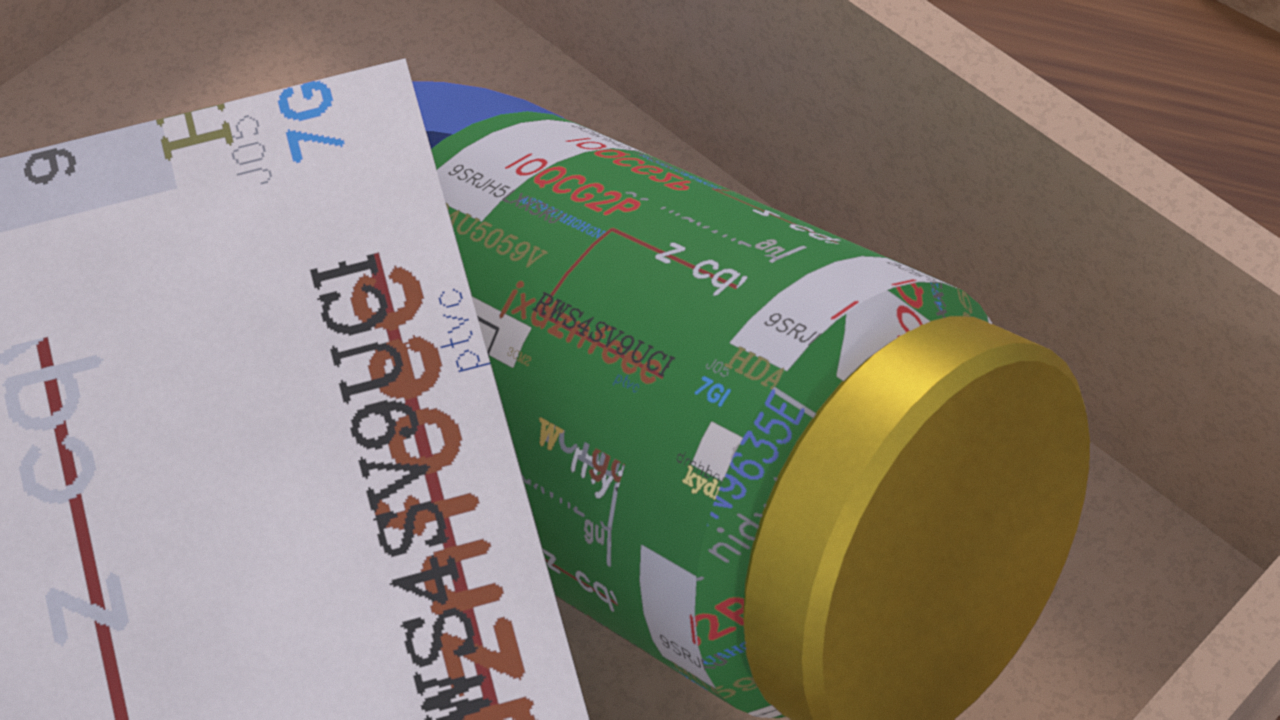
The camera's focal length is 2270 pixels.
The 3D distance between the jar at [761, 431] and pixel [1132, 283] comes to 12 cm.
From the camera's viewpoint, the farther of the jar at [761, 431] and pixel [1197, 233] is pixel [1197, 233].
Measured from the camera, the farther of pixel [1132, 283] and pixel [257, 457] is pixel [1132, 283].
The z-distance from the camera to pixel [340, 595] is 32 cm.
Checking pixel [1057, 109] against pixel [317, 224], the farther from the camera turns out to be pixel [1057, 109].
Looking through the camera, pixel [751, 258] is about 34 cm away.
